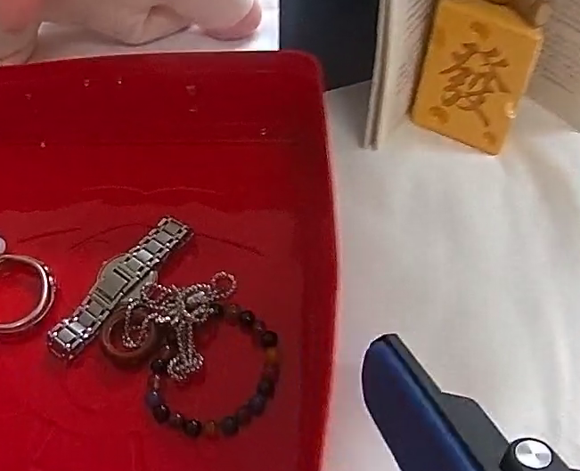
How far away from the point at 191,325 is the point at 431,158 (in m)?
0.18

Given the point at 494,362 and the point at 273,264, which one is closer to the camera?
the point at 494,362

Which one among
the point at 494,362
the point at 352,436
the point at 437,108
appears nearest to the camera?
the point at 352,436

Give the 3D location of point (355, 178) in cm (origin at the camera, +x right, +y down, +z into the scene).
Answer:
(3.8, -3.2, 31.3)

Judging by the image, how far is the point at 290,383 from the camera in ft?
0.79

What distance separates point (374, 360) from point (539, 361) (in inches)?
6.90

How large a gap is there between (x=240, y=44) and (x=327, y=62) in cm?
9.0

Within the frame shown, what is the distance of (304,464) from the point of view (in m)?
0.21

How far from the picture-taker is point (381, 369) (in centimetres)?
11.3

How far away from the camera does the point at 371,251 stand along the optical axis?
0.28 metres

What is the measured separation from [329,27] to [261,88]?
2.50 inches

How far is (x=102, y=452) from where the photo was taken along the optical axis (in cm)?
21.9

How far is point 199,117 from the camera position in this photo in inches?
12.28

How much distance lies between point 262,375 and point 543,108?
0.891 ft

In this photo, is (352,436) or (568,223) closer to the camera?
(352,436)

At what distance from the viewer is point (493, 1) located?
0.919 feet

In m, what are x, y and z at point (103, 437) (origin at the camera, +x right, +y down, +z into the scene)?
(-0.078, 0.092, 0.223)

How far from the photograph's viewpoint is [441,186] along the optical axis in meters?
0.31

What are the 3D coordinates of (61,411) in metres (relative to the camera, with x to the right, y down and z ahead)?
(-0.101, 0.084, 0.228)

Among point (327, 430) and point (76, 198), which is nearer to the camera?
point (327, 430)

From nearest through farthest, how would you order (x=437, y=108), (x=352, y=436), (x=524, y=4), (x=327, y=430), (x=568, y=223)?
1. (x=327, y=430)
2. (x=352, y=436)
3. (x=524, y=4)
4. (x=568, y=223)
5. (x=437, y=108)

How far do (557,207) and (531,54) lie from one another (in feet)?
0.29

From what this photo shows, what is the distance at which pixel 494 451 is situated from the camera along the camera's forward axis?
0.08 metres
